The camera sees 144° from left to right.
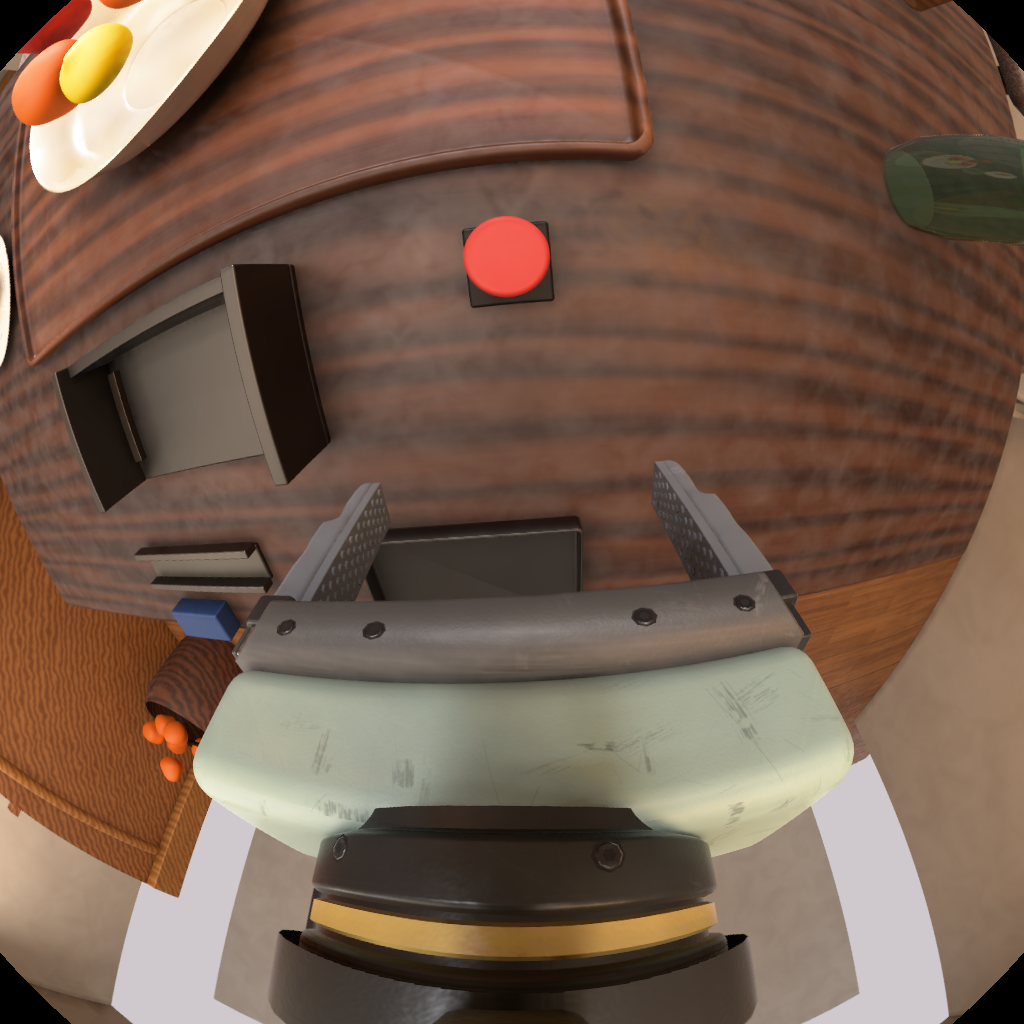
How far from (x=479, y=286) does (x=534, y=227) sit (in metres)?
0.053

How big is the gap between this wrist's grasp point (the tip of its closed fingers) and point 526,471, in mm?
230

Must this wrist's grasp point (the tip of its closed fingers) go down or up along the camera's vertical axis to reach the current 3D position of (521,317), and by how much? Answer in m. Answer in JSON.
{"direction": "up", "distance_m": 0.156}

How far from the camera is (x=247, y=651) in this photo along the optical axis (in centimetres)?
6.7

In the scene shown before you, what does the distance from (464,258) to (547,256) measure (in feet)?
0.173

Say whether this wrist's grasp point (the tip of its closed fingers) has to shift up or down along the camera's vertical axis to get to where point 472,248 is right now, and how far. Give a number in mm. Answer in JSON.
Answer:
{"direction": "up", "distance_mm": 159}

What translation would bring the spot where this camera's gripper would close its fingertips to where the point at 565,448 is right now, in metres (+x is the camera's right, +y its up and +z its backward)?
(0.048, 0.052, -0.214)

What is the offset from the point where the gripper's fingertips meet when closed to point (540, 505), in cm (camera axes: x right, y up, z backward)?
(2.7, -0.1, -24.7)

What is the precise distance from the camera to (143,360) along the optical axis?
30.6cm

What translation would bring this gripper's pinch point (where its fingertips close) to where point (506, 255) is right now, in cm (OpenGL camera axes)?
(-0.6, 15.4, -5.8)

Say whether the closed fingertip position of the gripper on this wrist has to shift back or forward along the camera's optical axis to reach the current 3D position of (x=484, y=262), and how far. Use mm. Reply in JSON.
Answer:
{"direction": "forward", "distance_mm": 61}

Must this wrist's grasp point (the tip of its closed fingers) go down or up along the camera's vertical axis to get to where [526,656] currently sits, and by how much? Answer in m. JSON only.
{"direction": "down", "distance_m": 0.032}

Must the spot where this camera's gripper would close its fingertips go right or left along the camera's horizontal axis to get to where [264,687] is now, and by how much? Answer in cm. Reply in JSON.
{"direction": "left", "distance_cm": 4.7}

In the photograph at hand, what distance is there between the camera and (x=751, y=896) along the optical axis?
2583mm

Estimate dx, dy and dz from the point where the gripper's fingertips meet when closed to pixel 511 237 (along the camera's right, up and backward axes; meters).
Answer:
(-0.003, 0.164, -0.052)

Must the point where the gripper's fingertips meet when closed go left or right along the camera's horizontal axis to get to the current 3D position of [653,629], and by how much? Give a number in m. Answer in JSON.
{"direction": "right", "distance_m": 0.023}

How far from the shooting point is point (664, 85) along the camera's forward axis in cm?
19.3

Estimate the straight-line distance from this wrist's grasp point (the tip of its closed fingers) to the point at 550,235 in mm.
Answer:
248

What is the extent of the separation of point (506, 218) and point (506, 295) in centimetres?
5.2

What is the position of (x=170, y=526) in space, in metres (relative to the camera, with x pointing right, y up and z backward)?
(-0.483, -0.021, -0.434)
